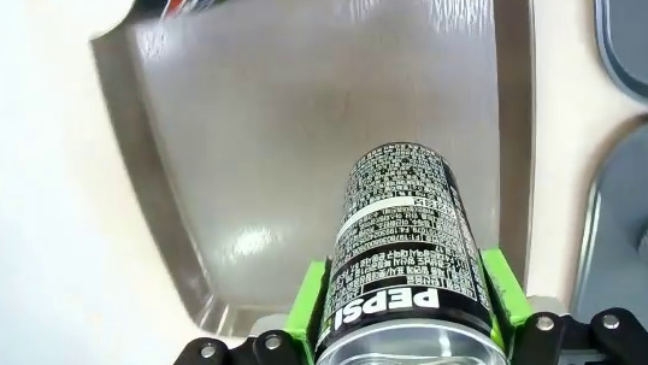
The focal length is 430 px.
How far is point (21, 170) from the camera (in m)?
0.323
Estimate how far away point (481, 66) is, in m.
0.270
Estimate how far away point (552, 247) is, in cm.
33.5
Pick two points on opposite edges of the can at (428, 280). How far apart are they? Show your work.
Real size ~ 4.4 cm
Opposite edges: (328, 284), (485, 278)
Apparent size = sqrt((485 - 328)**2 + (284 - 278)**2) = 157 px
